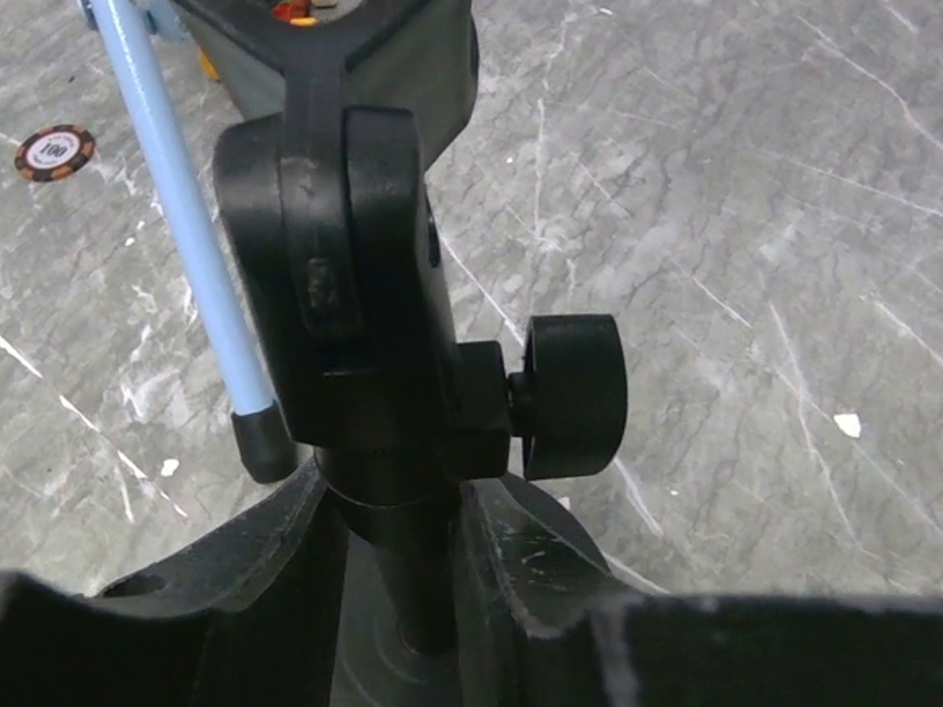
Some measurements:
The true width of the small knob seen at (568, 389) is 1.8 centimeters.
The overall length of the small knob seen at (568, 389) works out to 2.6 centimeters.
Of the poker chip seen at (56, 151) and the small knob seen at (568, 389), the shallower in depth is the small knob.
